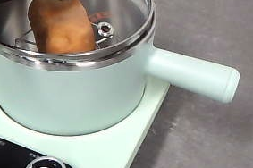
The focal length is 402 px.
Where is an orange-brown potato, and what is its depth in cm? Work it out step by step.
Pixel: (62, 26)
Opposite edges: (30, 26), (91, 22)
Size in pixels = sqrt((91 - 30)^2 + (26 - 22)^2) = 61 px
True size: about 5.6 cm
Distance = focal length * true size / size in pixels = 402 * 5.6 / 61 = 36.9 cm
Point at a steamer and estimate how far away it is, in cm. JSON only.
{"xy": [73, 91], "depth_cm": 33.4}
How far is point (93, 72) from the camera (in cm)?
32.4
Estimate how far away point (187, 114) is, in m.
0.484
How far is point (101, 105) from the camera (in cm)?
35.8
